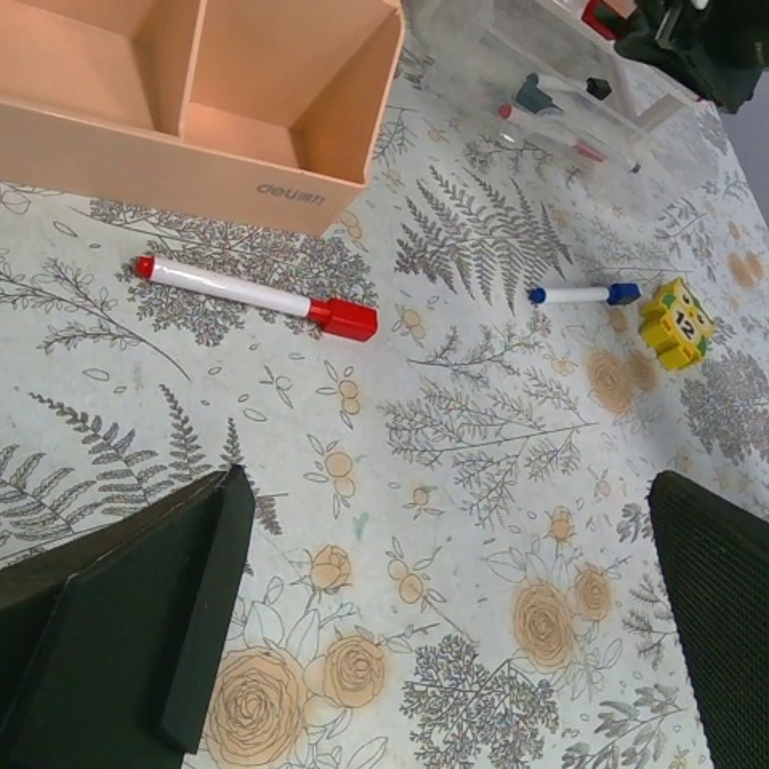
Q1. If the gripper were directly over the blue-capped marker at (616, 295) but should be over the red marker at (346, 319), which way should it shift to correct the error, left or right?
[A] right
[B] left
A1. [B]

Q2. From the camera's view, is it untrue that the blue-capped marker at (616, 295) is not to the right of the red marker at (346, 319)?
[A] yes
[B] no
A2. [A]

